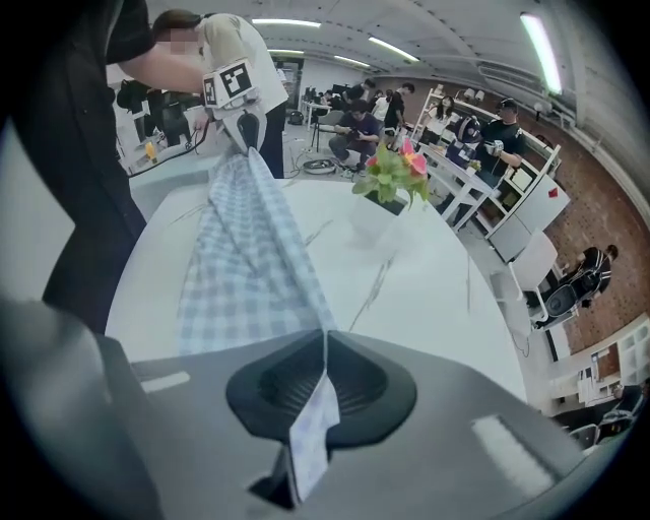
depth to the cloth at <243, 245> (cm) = 19
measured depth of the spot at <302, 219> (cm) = 26
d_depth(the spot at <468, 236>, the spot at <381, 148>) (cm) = 168
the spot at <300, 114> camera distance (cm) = 366
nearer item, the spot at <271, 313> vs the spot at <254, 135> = spot at <271, 313>
